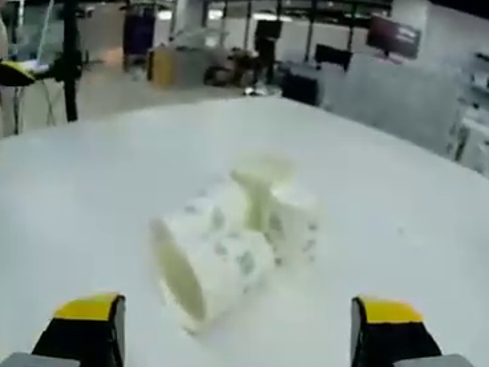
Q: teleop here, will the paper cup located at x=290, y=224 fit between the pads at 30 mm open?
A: no
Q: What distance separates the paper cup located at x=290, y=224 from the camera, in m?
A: about 0.232 m
